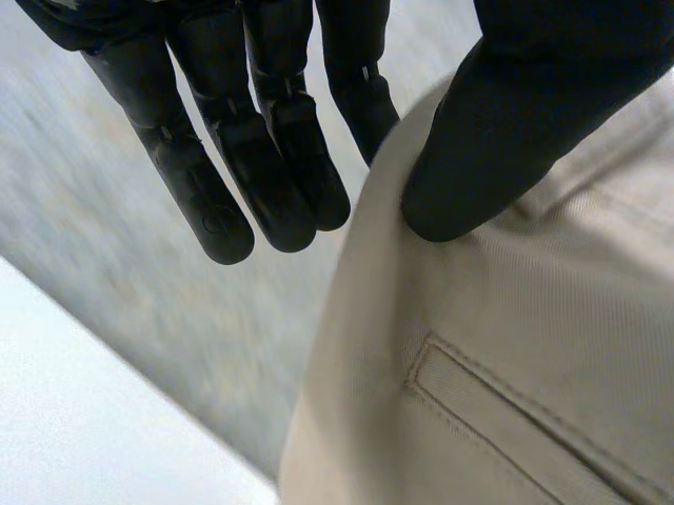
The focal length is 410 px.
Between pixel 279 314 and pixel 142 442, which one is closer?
pixel 142 442

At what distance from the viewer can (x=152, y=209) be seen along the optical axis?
1.445 feet

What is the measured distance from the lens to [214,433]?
0.455 metres

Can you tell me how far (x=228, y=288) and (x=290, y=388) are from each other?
133mm

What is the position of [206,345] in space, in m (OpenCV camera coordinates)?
(-0.144, 0.099, 0.454)

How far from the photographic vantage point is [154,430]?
0.383 m

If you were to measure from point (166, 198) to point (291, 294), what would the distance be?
169 millimetres

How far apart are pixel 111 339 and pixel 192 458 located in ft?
0.511

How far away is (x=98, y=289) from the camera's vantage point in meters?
0.437

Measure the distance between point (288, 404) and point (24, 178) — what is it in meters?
0.368

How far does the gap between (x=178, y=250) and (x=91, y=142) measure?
0.144 metres

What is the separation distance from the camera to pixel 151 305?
444 mm

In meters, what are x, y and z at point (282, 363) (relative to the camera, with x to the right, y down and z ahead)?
(-0.062, 0.121, 0.465)

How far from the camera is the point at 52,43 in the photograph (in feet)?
1.384

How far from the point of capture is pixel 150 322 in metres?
0.445

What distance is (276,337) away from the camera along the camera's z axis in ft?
1.519

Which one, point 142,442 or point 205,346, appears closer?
point 142,442

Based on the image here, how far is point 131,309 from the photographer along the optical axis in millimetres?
442

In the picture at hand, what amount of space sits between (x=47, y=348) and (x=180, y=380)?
0.130 metres

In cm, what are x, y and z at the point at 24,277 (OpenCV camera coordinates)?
(-32.0, 2.2, 41.9)
